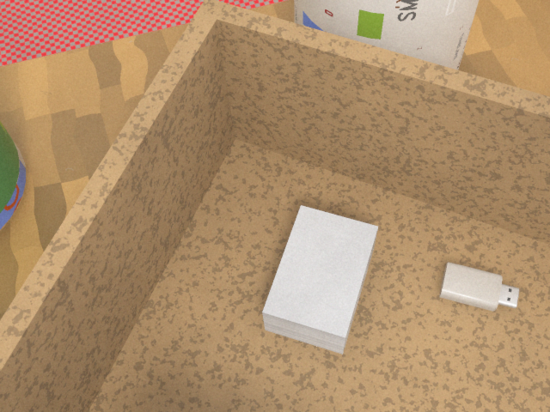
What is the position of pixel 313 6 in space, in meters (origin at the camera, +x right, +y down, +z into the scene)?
(0.014, -0.075, 0.259)

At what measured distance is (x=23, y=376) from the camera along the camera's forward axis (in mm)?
192

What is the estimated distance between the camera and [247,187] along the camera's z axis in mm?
287

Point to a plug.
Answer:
[477,287]

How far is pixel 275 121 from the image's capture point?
274mm

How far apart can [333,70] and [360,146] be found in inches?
1.61

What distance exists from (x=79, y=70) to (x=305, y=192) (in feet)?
0.415

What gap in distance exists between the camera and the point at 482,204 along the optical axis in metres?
0.265

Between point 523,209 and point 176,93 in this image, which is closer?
point 176,93

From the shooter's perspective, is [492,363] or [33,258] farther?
[33,258]

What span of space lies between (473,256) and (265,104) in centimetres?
10.0

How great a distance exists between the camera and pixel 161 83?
223 mm

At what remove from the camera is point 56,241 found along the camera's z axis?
0.197 meters

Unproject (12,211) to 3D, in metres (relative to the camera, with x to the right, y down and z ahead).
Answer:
(-0.107, 0.002, 0.283)

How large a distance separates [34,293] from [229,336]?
0.086 metres

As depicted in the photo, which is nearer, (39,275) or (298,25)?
(39,275)

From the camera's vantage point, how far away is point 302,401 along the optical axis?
24.4 cm

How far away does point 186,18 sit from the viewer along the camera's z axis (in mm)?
1298
